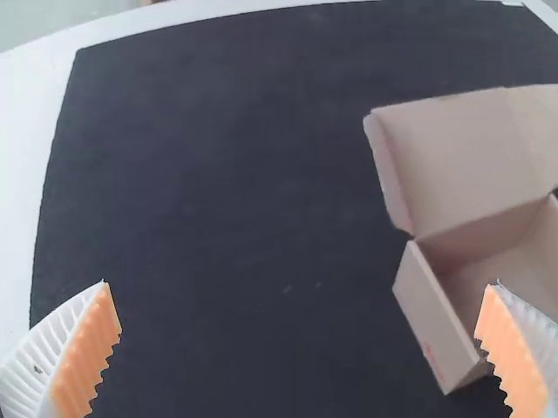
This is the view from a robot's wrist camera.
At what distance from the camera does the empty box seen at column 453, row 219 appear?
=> The empty box seen at column 453, row 219 sits about 40.0 cm away.
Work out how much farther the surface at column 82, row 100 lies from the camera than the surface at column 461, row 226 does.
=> The surface at column 82, row 100 is farther by 28.3 cm.
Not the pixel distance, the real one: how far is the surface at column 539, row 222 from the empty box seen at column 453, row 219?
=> Roughly 12.8 cm.
